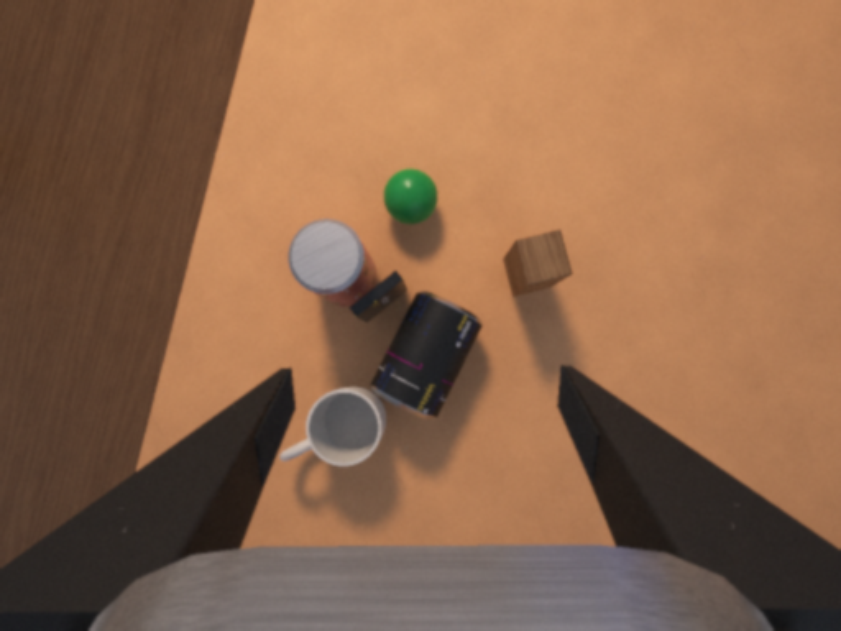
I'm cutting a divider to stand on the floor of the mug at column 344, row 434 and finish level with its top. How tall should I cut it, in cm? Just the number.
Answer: 6.8
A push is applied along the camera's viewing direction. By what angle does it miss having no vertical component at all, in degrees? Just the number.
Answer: 85
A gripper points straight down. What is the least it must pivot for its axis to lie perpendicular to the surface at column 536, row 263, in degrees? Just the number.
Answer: 0
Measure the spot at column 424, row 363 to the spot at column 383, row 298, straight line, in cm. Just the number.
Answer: 7.3
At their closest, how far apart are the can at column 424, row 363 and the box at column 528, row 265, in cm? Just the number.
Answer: 4.6
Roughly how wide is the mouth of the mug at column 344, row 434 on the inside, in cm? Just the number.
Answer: 6.5
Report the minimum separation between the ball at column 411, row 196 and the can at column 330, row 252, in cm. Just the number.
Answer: 4.4
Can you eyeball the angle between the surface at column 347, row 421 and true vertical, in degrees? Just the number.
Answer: 90
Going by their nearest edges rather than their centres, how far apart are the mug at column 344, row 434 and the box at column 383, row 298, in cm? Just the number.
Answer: 6.7
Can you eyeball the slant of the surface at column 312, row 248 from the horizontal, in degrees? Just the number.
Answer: 0
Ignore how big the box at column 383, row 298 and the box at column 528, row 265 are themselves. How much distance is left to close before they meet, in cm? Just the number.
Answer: 10.7
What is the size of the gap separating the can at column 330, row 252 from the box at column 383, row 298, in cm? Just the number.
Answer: 0.9
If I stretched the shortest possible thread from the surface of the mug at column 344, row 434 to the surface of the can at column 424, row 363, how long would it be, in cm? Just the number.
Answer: 0.5
